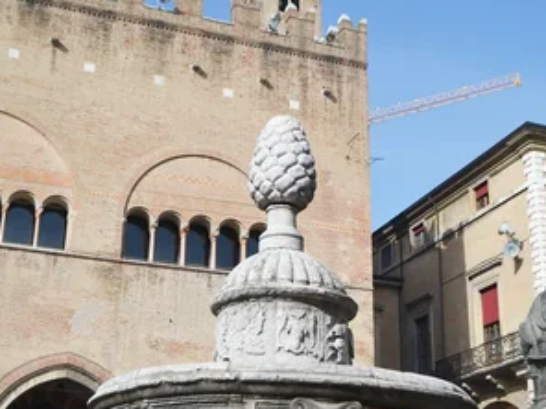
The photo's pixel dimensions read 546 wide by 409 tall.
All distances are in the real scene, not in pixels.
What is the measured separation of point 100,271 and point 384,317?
11507 millimetres

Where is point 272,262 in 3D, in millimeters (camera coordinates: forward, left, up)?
(6651, 8, -442)

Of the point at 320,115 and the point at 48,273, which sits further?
the point at 320,115

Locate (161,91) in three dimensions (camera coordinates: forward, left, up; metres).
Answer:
(19.89, 2.54, 2.57)

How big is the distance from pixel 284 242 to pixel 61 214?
12176mm

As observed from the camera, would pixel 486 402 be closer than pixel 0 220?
No

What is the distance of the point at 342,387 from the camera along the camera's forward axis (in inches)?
202

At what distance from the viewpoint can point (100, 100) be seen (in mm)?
19268

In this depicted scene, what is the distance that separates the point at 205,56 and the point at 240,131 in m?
2.02

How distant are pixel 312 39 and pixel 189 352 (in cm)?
849

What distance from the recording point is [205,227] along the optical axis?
19350 millimetres

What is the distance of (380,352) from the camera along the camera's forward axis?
26.0m

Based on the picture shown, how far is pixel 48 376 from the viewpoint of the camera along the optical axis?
1673 centimetres

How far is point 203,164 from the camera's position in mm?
19660

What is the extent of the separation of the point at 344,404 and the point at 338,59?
1727 centimetres

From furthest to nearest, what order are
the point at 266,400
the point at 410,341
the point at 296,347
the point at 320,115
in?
the point at 410,341 → the point at 320,115 → the point at 296,347 → the point at 266,400

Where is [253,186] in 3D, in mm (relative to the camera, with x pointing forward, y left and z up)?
(7550, 168, 150)

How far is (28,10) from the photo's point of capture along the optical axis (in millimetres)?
19313

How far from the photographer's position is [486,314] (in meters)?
23.0

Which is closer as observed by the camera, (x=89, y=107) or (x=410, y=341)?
(x=89, y=107)

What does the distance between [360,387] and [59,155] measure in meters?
14.4

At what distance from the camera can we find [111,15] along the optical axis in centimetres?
2003

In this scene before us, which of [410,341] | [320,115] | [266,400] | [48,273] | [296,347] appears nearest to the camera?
[266,400]
